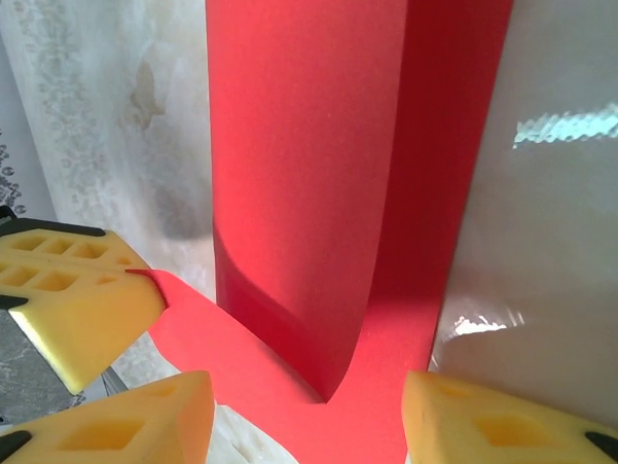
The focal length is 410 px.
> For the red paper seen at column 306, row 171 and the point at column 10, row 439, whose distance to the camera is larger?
red paper seen at column 306, row 171
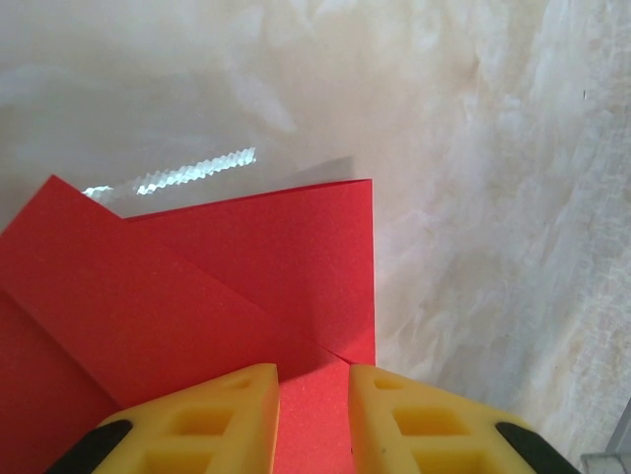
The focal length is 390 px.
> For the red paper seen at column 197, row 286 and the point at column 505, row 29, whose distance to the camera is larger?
point at column 505, row 29
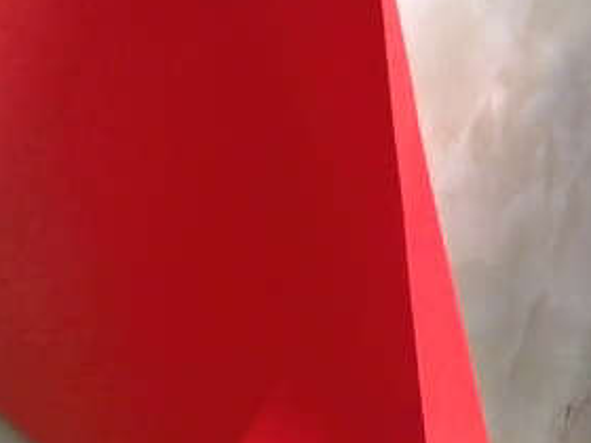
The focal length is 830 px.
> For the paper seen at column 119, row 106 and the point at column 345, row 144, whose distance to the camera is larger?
point at column 345, row 144
